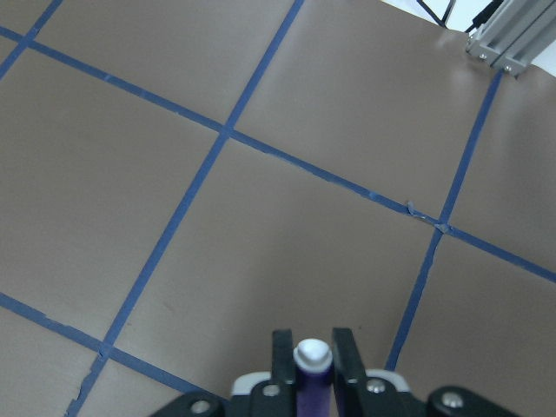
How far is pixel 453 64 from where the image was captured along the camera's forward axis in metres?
0.468

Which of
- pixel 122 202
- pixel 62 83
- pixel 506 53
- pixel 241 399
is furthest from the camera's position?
pixel 506 53

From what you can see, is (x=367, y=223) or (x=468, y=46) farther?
(x=468, y=46)

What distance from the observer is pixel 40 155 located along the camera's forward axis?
39.9cm

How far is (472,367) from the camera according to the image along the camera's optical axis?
0.378 m

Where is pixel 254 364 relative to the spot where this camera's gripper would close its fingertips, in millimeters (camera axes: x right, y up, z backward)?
(-37, -83, -202)

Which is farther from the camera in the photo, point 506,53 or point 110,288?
point 506,53

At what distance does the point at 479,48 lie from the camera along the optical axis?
0.463 metres

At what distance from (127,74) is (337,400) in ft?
1.325

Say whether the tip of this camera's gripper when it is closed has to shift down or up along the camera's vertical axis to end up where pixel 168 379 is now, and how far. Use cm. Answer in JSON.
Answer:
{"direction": "down", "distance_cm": 9.2}

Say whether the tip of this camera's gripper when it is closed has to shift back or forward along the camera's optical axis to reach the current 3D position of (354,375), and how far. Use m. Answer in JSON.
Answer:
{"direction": "back", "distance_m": 0.038}

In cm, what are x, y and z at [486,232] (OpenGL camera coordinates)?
(21.2, -2.5, -41.5)

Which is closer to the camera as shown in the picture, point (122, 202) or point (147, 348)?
point (147, 348)

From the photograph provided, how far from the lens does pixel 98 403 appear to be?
34.4 centimetres

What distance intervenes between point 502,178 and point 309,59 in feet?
0.815

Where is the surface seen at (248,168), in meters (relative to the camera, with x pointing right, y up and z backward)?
(-0.034, 0.041, -0.413)

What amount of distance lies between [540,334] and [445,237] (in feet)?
0.422

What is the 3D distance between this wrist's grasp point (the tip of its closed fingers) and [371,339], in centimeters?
23.8

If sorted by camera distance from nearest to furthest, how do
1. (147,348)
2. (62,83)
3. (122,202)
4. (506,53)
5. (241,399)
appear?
(241,399) → (147,348) → (122,202) → (62,83) → (506,53)

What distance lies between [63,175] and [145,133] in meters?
0.089

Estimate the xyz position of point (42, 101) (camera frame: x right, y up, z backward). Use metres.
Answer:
(-0.248, 0.110, -0.415)

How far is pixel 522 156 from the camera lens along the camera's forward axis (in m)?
0.442

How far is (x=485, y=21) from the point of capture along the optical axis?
45.8 centimetres

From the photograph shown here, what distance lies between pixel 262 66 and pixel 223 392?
1.099ft

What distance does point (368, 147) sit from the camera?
0.431 m

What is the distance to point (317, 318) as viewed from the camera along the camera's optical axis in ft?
1.242

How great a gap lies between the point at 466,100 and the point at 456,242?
0.168 meters
